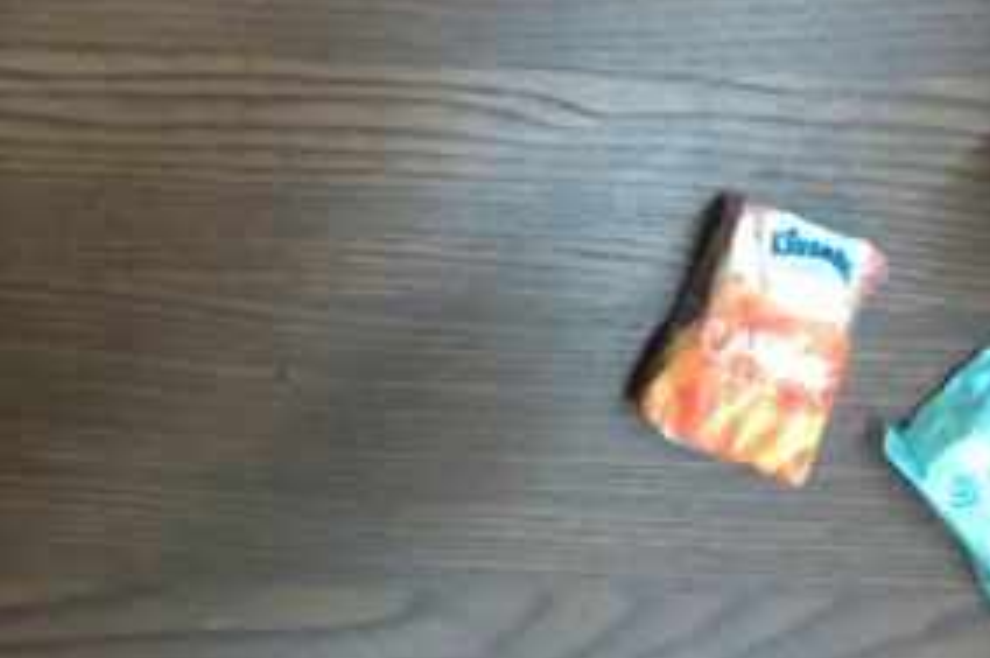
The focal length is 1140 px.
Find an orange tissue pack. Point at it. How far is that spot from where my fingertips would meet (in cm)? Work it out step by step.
Where the fingertips would meet: pixel (489, 601), depth: about 9.5 cm
Orange tissue pack: pixel (750, 348), depth: about 32.7 cm
Ahead = object depth - fingertip depth = 32.7 - 9.5 = 23.2 cm
Right of the fingertips: about 7.3 cm
Down from the fingertips: about 0.9 cm
Straight-line distance = sqrt(ahead^2 + right^2 + down^2) = sqrt(23.2^2 + 7.3^2 + 0.9^2) = 24.3 cm
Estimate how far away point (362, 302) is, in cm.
35.4
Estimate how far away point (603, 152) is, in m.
0.356
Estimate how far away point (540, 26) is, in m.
0.355
